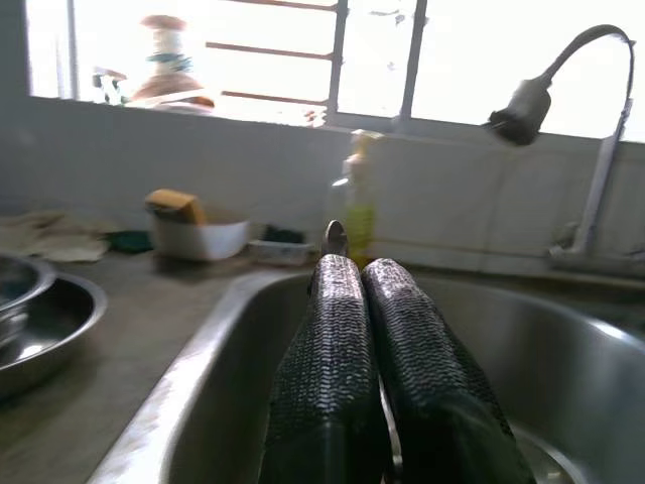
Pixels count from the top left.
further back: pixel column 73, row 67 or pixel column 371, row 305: Pixel column 73, row 67.
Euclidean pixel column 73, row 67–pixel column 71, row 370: 577 mm.
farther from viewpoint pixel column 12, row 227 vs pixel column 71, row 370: Pixel column 12, row 227.
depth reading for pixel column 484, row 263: 615 mm.
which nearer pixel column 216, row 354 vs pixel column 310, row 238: Pixel column 216, row 354.
